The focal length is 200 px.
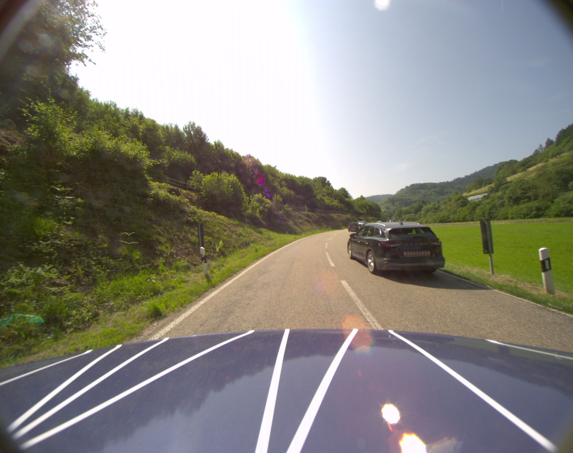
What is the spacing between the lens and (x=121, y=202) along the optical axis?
7183mm

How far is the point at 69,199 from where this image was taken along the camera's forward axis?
552cm

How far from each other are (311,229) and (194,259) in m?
28.1

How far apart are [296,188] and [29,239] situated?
50.2 metres

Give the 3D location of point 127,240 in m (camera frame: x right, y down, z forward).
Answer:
(-4.49, 0.32, 5.65)

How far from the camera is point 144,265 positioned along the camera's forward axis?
18.8ft

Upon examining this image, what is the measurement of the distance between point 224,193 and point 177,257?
11.9m

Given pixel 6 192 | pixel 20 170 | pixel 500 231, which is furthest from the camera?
pixel 500 231

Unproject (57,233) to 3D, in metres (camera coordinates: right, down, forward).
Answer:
(-5.24, 0.11, 4.58)

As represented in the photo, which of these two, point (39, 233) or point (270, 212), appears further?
point (270, 212)

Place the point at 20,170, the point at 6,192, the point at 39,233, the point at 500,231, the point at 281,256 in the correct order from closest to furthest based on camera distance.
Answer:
1. the point at 39,233
2. the point at 6,192
3. the point at 20,170
4. the point at 281,256
5. the point at 500,231

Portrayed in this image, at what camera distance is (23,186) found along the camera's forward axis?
491 cm

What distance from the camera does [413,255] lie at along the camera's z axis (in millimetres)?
4311

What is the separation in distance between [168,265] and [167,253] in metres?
0.42

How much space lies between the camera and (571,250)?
57.4 feet

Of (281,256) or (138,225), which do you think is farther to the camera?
(281,256)

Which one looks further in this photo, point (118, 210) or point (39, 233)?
point (118, 210)

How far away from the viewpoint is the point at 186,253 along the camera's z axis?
7.74 m

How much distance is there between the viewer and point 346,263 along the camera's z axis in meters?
8.29

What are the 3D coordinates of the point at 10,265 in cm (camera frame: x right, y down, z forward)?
(-488, 65, 355)

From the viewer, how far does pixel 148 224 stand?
750cm

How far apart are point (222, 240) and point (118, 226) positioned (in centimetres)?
454

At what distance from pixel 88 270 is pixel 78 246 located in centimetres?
70
